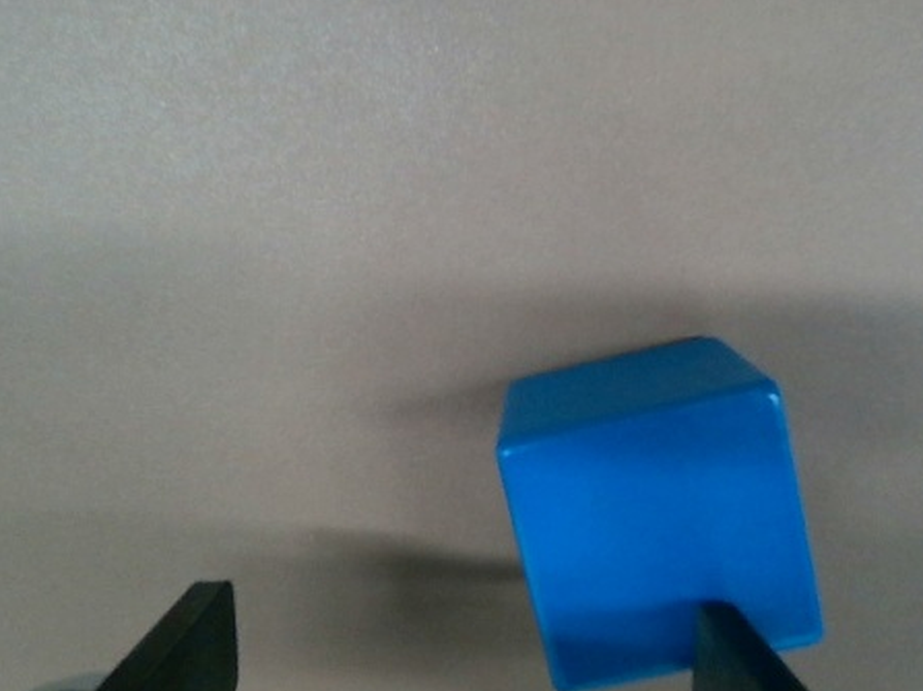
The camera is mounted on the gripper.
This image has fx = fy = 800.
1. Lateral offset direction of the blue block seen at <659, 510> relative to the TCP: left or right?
Right
